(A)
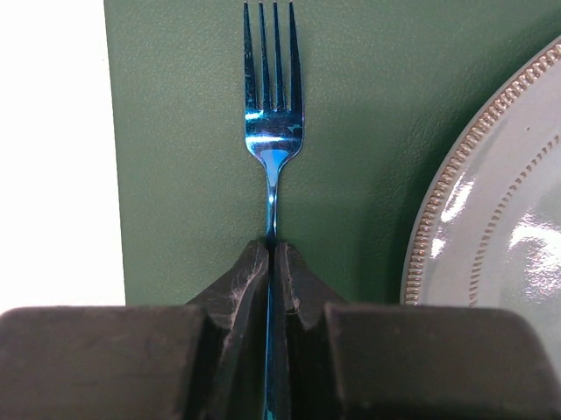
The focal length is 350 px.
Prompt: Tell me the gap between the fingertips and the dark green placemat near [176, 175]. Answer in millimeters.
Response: Roughly 53 mm

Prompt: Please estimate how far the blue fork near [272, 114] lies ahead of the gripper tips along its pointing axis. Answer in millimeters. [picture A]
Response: Roughly 35 mm

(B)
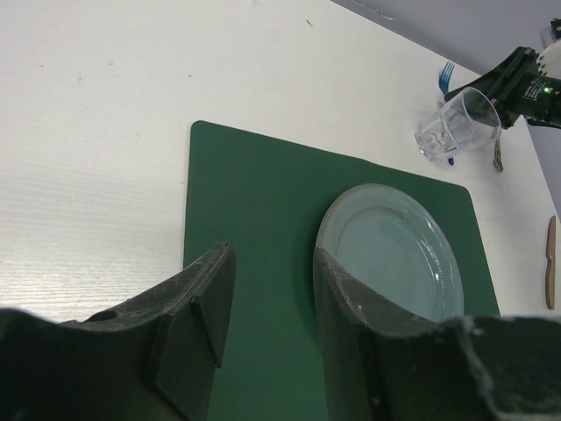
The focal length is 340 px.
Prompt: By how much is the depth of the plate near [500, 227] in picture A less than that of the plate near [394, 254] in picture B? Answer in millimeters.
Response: 279 mm

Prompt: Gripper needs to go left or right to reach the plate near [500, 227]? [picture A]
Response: Right

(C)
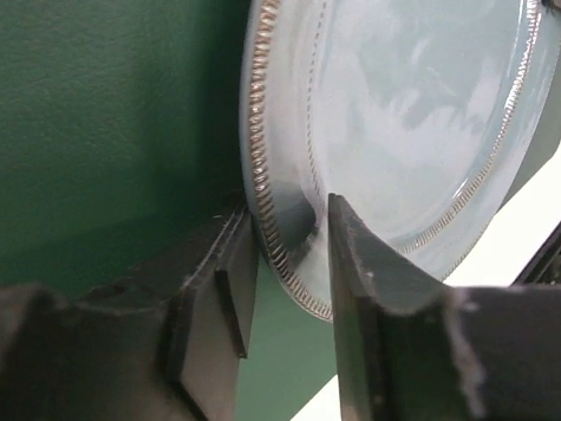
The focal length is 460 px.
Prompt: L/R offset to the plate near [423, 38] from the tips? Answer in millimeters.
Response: Right 48 mm

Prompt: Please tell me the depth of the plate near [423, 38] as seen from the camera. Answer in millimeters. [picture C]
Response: Roughly 179 mm

